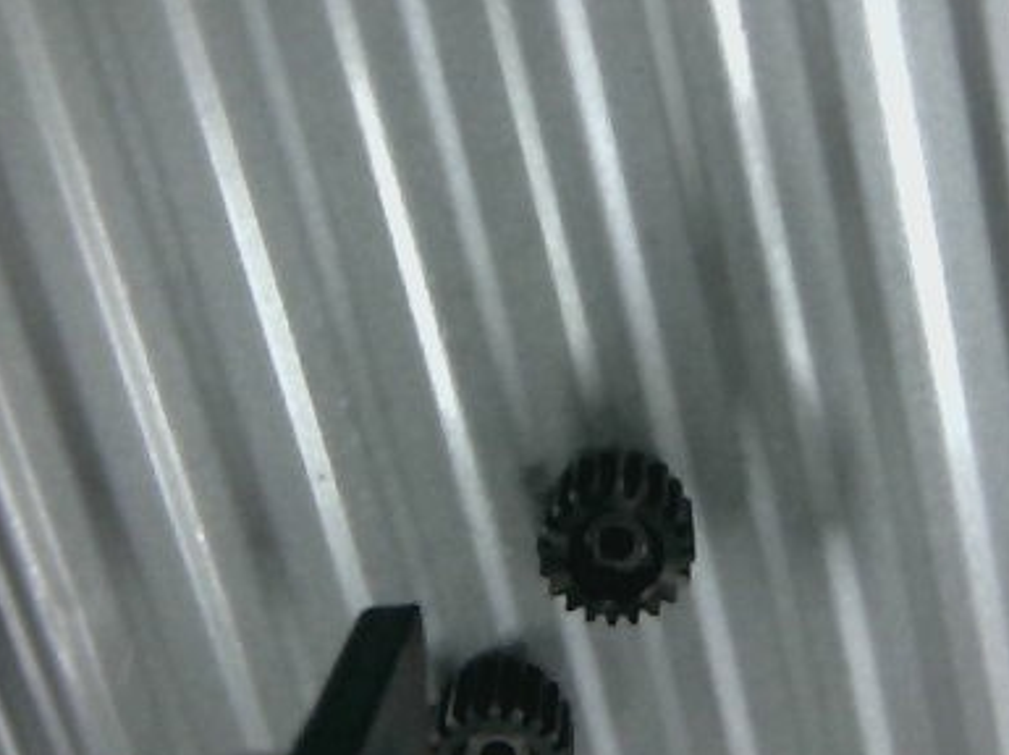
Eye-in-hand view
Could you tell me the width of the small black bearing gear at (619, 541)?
2.1 centimetres
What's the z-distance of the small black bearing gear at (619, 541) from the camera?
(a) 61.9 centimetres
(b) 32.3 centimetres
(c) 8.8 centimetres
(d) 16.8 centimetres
d
